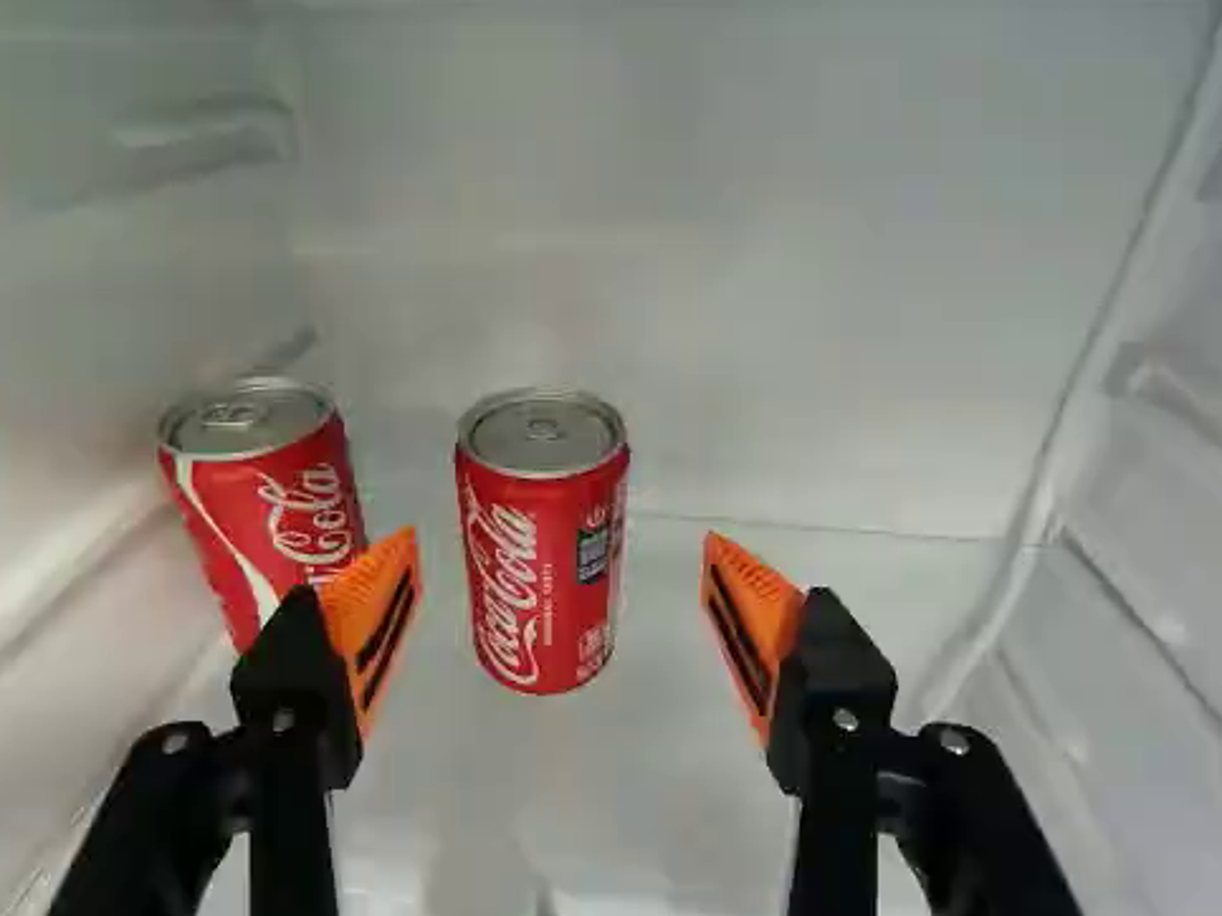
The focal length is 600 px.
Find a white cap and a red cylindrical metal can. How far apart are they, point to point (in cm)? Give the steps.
White cap: pixel (481, 889), depth ~ 20.4 cm
Red cylindrical metal can: pixel (545, 454), depth ~ 19.0 cm
Offset in the image plane ~ 15.0 cm
Depth offset = 20.4 - 19.0 = 1.4 cm
Straight-line distance = sqrt(offset in the image plane**2 + depth offset**2) = sqrt(15.0**2 + 1.4**2) = 15.1 cm
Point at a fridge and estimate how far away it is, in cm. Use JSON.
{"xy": [899, 155], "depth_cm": 23.8}
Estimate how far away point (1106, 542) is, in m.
0.272
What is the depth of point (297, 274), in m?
0.281
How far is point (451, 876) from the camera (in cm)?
20.6
